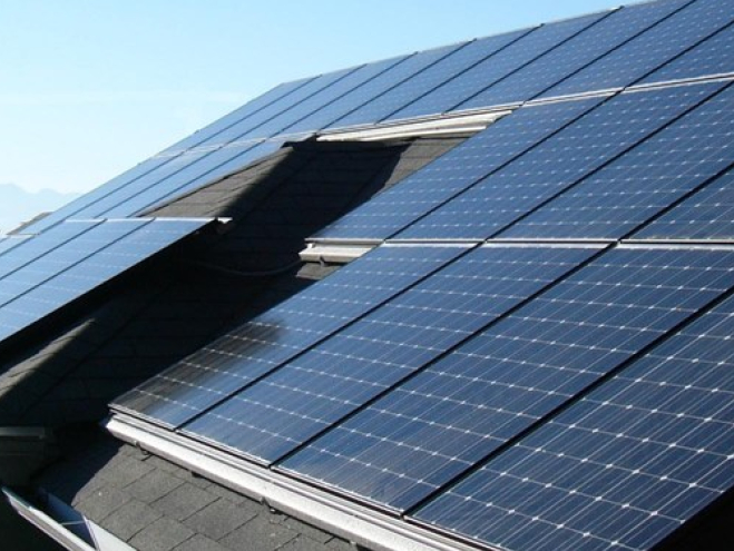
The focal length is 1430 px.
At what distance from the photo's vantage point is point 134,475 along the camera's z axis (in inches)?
340

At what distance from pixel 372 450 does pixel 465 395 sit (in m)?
0.51

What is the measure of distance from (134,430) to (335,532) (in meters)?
3.03

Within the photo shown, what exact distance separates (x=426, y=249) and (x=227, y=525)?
3.05m

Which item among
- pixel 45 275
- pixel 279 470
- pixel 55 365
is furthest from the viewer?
pixel 45 275

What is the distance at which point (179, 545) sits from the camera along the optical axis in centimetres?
730

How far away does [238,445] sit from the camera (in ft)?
25.5

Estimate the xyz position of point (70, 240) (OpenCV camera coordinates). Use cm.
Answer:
(-306, -36, 1489)

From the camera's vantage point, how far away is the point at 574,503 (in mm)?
5276

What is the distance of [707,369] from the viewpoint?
583 centimetres

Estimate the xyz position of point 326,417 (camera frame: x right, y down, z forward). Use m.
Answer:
(-0.21, 0.74, 7.49)

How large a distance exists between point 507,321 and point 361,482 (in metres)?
1.47

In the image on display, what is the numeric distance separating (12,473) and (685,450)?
575 cm

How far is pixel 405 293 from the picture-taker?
8914mm

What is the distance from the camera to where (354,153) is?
1441 centimetres

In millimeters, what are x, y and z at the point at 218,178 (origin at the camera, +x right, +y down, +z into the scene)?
(-1499, -982, 14507)

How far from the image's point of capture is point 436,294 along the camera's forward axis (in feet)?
28.3

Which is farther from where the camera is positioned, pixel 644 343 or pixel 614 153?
pixel 614 153

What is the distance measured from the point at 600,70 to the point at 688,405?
7871 millimetres

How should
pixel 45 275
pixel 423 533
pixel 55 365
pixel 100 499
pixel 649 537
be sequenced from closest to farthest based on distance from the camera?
pixel 649 537
pixel 423 533
pixel 100 499
pixel 55 365
pixel 45 275

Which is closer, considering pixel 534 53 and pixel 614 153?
pixel 614 153

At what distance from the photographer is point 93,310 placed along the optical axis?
11.3 metres
